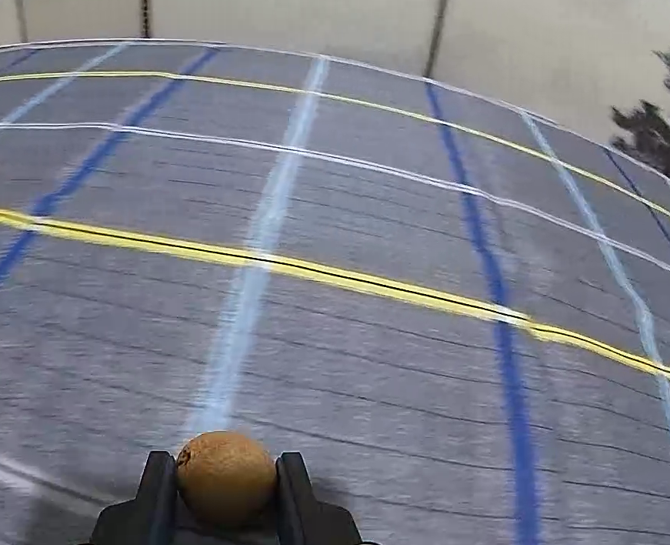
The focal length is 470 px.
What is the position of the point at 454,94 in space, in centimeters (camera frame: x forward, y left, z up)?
(43.2, -12.3, 17.4)

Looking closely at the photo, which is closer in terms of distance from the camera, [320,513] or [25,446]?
[320,513]

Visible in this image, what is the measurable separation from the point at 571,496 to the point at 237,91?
0.326 metres

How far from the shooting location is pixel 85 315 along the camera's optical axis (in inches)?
5.96

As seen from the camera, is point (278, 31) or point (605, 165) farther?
point (278, 31)

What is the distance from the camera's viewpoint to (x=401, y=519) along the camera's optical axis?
0.121 metres

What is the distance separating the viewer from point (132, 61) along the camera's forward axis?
375 mm

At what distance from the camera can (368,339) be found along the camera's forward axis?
0.556 feet

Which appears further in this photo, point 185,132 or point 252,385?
point 185,132

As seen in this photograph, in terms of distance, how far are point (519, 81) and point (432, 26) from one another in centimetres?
16.3

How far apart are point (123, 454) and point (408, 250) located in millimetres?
149

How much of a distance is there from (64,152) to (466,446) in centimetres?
25.2

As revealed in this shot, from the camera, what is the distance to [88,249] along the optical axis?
0.177m

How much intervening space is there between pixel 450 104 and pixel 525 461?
337 mm

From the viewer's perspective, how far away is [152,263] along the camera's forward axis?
0.583 ft

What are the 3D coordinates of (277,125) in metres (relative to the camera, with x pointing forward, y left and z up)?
(0.294, 0.033, 0.095)

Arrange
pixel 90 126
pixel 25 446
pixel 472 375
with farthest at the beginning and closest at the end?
pixel 90 126
pixel 472 375
pixel 25 446

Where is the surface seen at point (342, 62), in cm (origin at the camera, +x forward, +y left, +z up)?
(44.1, -1.7, 20.8)

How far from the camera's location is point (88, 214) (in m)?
0.195

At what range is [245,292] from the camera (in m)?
0.175

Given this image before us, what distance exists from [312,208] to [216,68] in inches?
8.91

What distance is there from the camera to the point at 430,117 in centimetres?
36.1

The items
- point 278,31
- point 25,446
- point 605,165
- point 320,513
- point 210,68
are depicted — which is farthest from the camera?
point 278,31
